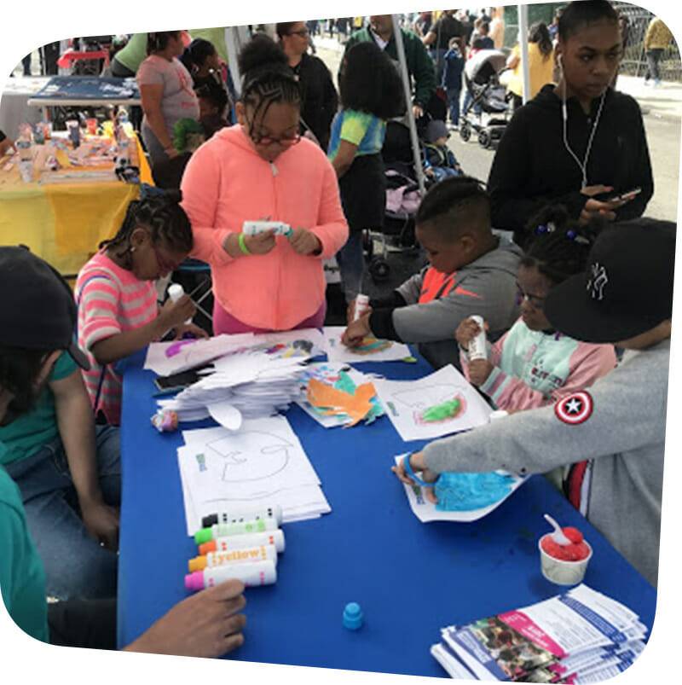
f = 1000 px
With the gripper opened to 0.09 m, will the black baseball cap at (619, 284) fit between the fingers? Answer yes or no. No
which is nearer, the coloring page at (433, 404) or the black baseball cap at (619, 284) The black baseball cap
